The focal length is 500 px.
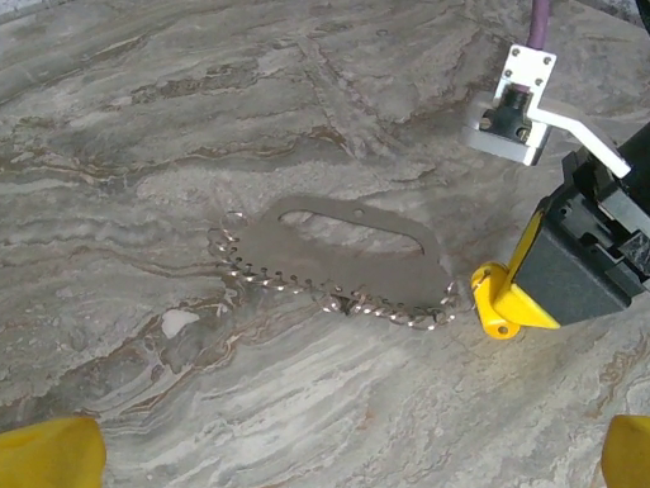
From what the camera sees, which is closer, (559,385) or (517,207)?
(559,385)

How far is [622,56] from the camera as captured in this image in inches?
19.87

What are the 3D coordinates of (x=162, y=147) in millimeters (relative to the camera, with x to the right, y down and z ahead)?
(-128, -76, 401)

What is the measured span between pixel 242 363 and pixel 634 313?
24.8cm

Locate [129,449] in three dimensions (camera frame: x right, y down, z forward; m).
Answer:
(-0.100, 0.106, 0.255)

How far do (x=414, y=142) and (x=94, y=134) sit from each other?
0.260 meters

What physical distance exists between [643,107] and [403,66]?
22.5 centimetres

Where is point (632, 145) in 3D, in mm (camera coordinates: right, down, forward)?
(144, -46, 226)

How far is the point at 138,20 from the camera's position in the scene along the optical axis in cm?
52.6

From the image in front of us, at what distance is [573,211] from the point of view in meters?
0.235

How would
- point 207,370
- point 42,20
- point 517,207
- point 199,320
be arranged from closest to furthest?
point 207,370 → point 199,320 → point 517,207 → point 42,20

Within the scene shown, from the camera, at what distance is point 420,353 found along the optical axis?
291 millimetres

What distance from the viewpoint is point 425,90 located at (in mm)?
456

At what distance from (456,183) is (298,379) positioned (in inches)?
7.79

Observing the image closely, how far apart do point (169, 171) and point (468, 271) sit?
23.3 centimetres

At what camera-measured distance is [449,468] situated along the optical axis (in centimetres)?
24.9

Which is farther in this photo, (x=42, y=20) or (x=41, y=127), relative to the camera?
(x=42, y=20)

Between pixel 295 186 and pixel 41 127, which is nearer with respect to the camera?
pixel 295 186

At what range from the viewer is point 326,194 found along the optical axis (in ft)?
1.217

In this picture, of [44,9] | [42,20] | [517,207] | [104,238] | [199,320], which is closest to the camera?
[199,320]

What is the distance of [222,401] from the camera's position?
27.1cm

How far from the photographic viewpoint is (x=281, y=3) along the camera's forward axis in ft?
1.821

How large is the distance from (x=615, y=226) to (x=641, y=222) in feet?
0.100
